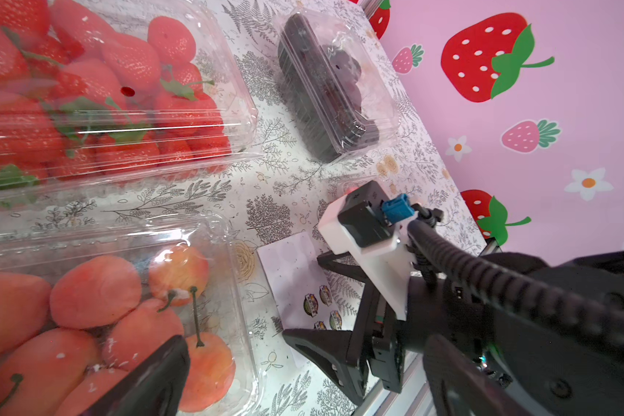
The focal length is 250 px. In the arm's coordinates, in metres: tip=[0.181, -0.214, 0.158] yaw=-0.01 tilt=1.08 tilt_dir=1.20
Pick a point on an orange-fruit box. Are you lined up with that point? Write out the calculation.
Orange-fruit box: pixel (100, 318)
Where the gripper would land if it went straight down: (228, 346)
Gap right in the image ≈ -0.077 m
Gap up in the image ≈ 0.014 m
Image right, in the arm's axes = (cos(yaw), sin(yaw)) = (cos(-0.01), sin(-0.01)) = (1.000, -0.010)
Image up, in the arm's axes = (-sin(yaw), cos(yaw)) = (0.010, 1.000)
Move = gap right × image right + gap up × image up = -0.077 × (1.000, -0.010) + 0.014 × (0.010, 1.000) = (-0.077, 0.015) m
Goal = tip + move = (0.181, -0.214) + (-0.077, 0.015) = (0.104, -0.199) m
Length of the move = √((-0.077)² + 0.015²) = 0.078 m
Lined up (within 0.02 m)? 0.078 ≥ 0.02, so no
